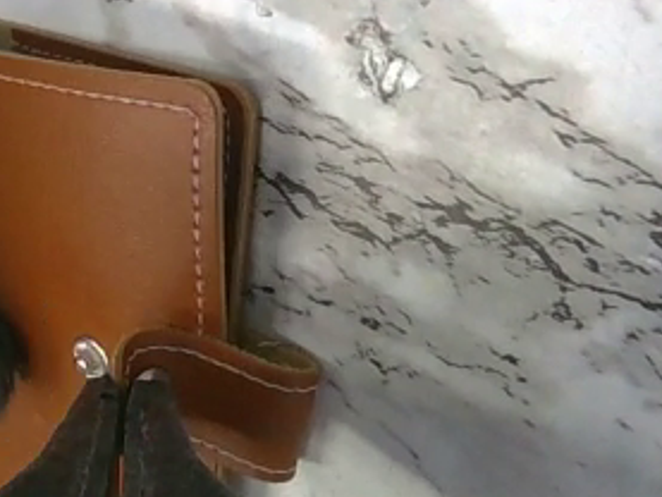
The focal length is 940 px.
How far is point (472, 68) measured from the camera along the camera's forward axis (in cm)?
12.6

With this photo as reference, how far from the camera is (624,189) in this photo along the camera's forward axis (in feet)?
0.39

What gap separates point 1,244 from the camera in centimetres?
16.1

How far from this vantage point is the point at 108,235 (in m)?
0.15

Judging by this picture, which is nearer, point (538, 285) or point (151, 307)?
point (538, 285)

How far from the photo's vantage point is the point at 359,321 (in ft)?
0.48

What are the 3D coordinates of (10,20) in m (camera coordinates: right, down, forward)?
(-0.061, -0.044, 0.172)

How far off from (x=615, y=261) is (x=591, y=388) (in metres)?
0.02

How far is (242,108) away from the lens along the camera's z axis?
144mm

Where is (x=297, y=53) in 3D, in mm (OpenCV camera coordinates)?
(-5, -29, 140)

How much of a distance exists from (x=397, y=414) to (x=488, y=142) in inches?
1.80

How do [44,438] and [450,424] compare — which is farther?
[44,438]

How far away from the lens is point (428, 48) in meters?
0.13

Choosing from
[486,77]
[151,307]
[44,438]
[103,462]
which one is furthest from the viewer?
[44,438]

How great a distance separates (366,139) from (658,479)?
0.06 metres

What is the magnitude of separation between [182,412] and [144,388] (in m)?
0.01

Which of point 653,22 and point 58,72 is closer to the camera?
point 653,22

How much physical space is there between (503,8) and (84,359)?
91 millimetres

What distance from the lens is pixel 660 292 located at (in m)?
0.12

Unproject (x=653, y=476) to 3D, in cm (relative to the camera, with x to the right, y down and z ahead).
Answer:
(4.1, 3.0, 12.8)

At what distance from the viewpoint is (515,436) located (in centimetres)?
13.8

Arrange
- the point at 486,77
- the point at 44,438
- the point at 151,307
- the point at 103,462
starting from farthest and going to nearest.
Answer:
1. the point at 44,438
2. the point at 151,307
3. the point at 486,77
4. the point at 103,462

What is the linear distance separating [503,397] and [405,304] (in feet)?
0.06
